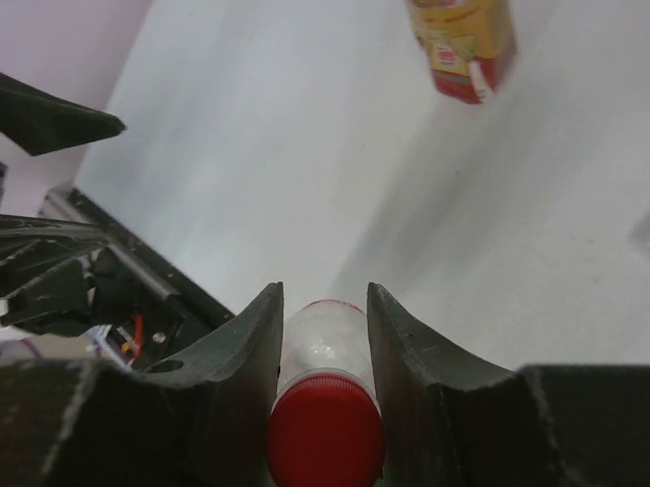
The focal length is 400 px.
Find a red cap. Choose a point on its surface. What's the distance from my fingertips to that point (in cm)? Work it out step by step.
Where the fingertips would meet: pixel (326, 291), depth ≈ 14.9 cm
Red cap: pixel (326, 433), depth ≈ 9.4 cm
Ahead = object depth - fingertip depth = 9.4 - 14.9 = -5.5 cm
Right of the fingertips ≈ 0.1 cm
Down from the fingertips ≈ 2.8 cm
Total distance = √(ahead² + right² + down²) = √((-5.5)² + 0.1² + 2.8²) = 6.2 cm
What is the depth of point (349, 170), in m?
0.425
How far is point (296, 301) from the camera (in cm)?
43.4
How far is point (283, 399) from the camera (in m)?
0.098
